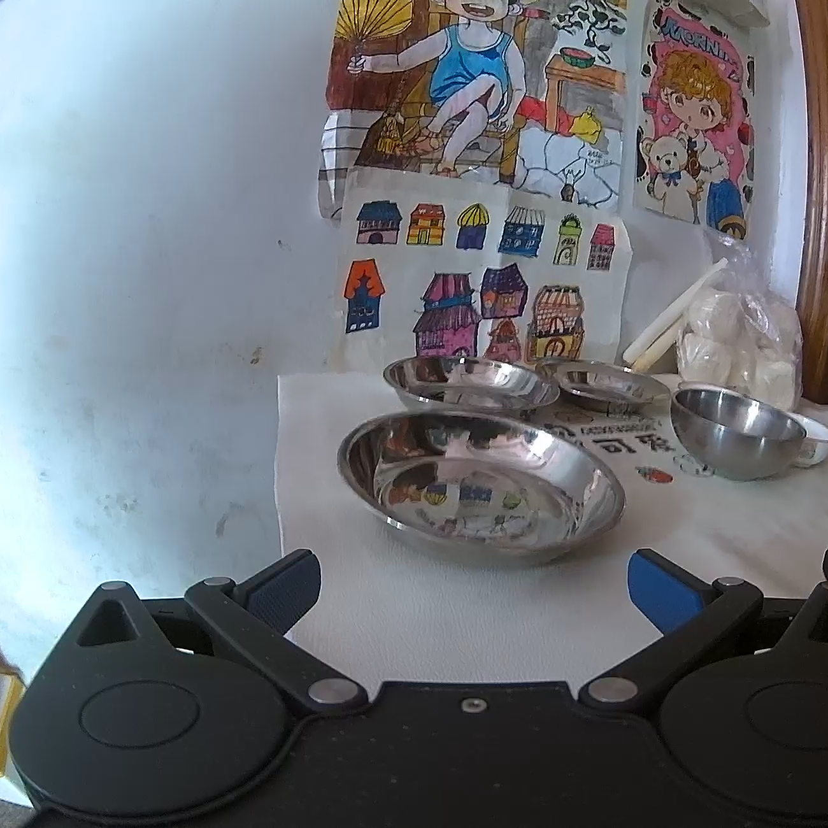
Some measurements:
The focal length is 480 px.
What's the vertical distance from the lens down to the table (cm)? The camera is at 14.9 centimeters.
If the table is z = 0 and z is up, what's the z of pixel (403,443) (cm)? It's 2.8 centimeters up.
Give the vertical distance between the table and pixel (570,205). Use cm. It's 21.6 centimeters up.
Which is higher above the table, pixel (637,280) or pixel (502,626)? Pixel (637,280) is higher.
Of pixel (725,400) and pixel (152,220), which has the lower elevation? It's pixel (725,400).
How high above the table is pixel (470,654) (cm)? Its height is 0.0 centimeters.
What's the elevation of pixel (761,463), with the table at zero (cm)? It's 2.4 centimeters up.
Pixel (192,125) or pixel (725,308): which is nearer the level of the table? Pixel (725,308) is lower.
